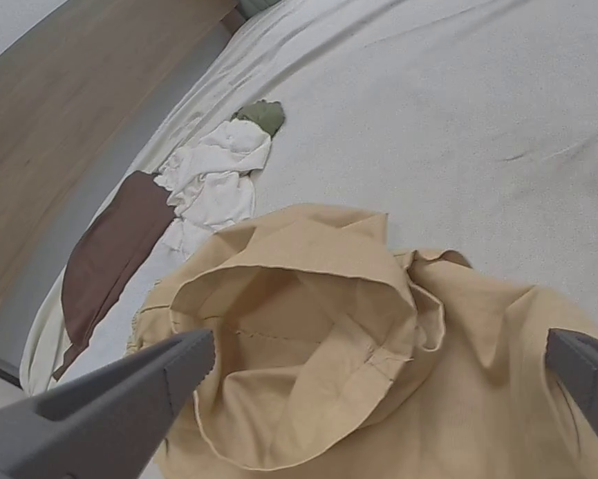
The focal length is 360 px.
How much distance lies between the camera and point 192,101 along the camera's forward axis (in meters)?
0.97

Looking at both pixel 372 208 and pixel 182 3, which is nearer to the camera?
pixel 372 208

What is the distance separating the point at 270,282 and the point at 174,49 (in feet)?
3.73

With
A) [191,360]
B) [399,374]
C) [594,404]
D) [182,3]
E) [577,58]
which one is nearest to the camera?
[594,404]

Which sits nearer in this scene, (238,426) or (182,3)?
(238,426)

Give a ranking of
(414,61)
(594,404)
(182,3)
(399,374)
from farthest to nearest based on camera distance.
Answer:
1. (182,3)
2. (414,61)
3. (399,374)
4. (594,404)

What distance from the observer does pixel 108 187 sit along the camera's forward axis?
1012 millimetres

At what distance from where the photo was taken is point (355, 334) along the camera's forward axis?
21.7 centimetres

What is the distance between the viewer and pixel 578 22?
262mm

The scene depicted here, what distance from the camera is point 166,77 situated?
1101 mm

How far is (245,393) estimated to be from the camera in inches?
10.66

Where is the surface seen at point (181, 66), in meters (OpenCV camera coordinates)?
(-0.448, -0.597, 1.195)

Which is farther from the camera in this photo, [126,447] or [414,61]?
[414,61]

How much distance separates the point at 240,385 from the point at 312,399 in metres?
0.08

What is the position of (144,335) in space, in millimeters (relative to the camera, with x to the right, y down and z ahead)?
(-127, 80, 295)

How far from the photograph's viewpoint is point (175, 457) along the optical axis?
0.32 m

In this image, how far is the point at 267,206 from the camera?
18.16 inches

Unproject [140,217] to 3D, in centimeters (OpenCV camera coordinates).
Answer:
(-27.0, -3.0, 60.6)

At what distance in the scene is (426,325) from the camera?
213mm

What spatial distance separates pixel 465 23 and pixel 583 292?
1.314ft

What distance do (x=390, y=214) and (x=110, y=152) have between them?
38.44 inches

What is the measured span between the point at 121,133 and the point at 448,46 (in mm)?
989

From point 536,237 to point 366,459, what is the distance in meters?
0.19
